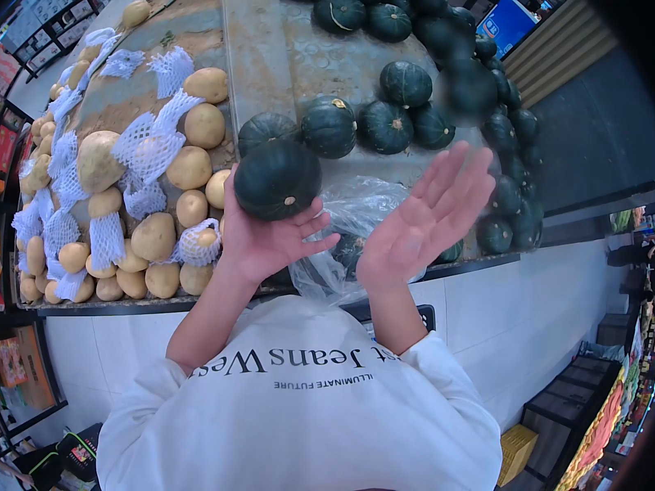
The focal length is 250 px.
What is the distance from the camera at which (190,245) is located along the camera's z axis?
331 mm

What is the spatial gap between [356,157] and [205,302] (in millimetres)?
343

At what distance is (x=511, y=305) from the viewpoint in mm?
1701

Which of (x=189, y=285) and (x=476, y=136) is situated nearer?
(x=189, y=285)

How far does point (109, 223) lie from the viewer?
30.3 centimetres

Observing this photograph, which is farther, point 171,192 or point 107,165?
point 171,192

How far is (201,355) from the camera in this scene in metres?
0.275

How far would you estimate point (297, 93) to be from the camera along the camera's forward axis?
14.58 inches

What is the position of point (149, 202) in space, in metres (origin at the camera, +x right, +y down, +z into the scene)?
(-0.302, -0.080, 0.350)

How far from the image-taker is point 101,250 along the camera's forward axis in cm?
29.6

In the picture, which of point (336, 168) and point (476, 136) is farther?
point (476, 136)

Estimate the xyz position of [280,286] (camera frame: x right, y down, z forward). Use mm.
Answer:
(-80, 70, 422)

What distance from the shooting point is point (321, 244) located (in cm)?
30.6

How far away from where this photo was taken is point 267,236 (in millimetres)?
283

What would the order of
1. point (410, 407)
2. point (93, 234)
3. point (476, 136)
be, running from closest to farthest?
point (410, 407)
point (93, 234)
point (476, 136)

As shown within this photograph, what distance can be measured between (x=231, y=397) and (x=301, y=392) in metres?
0.062

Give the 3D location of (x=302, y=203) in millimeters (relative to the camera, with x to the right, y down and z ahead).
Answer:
(-25, -42, 253)

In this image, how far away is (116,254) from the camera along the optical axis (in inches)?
11.95

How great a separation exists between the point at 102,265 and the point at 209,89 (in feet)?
1.095

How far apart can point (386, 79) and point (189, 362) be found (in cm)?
52.6

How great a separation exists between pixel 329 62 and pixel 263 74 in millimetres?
126

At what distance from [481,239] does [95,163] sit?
31.52 inches

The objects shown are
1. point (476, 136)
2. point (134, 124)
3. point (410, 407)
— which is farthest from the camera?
point (476, 136)
